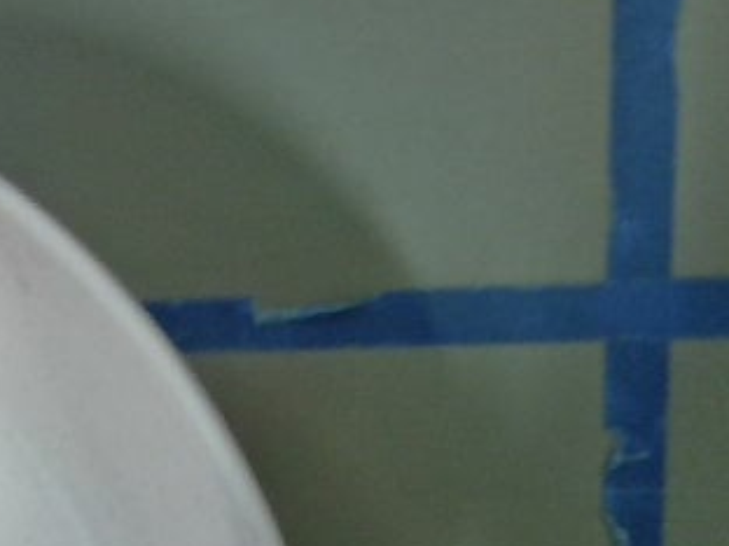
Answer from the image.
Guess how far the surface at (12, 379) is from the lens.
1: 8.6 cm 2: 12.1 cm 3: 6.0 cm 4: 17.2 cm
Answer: 4
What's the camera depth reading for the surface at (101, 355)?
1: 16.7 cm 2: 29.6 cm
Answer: 1
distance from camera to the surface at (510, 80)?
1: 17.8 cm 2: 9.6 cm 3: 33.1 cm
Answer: 1
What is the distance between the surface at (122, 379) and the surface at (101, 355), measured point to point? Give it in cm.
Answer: 0.5 cm.
